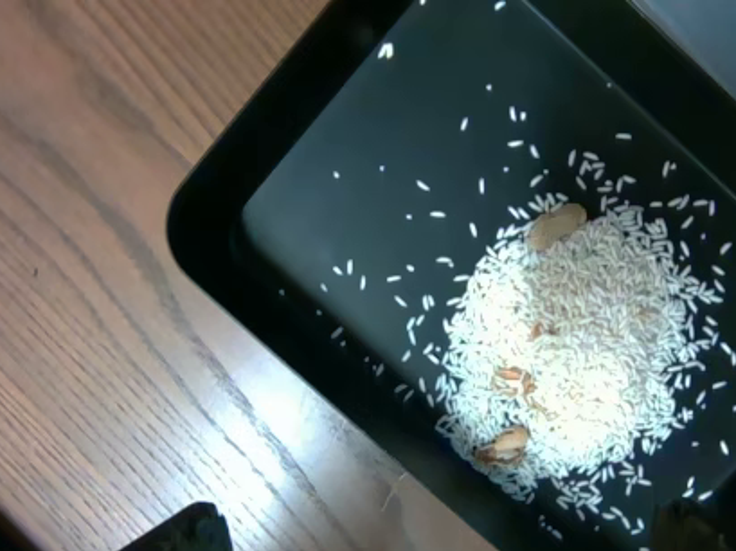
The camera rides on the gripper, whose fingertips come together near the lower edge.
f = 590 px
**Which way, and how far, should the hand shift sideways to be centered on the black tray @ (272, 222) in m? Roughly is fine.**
It's 0.07 metres left.

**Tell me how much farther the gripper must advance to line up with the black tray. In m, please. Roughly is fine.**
It's 0.19 metres.

